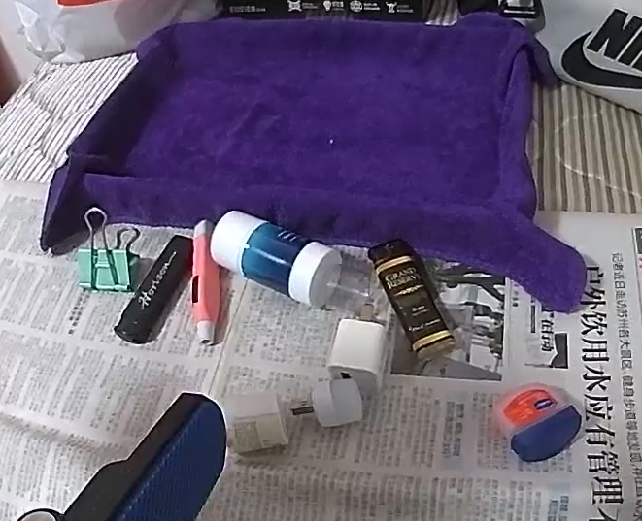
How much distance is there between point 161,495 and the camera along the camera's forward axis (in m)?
0.092

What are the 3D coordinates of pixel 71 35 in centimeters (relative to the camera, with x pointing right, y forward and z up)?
(-27.4, 55.9, 22.3)

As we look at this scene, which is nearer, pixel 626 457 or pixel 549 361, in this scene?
pixel 626 457

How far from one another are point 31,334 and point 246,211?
0.176 m

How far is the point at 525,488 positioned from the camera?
255mm

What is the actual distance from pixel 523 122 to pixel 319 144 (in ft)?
0.491

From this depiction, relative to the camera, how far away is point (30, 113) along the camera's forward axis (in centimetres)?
55.6

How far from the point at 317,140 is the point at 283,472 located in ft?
0.812

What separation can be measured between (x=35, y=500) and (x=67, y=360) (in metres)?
0.094

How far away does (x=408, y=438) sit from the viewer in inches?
11.51

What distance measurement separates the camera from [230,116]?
0.477 m

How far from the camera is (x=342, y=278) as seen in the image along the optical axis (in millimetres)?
354

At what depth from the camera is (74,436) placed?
0.321m

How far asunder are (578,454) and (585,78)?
29.8 cm

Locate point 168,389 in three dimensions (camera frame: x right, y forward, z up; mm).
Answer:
(-91, 335, -74)

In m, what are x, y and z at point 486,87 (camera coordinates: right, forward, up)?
(0.127, 0.446, 0.138)

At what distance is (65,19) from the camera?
539 millimetres

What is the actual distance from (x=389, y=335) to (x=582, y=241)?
0.440 ft

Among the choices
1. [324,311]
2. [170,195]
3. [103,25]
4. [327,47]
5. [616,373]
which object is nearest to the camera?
[616,373]

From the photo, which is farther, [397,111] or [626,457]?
[397,111]

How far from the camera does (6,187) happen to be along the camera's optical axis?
471 mm

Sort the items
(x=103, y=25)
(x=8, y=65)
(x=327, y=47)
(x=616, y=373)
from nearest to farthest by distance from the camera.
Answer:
(x=616, y=373), (x=327, y=47), (x=103, y=25), (x=8, y=65)

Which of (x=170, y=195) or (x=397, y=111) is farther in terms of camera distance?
(x=397, y=111)
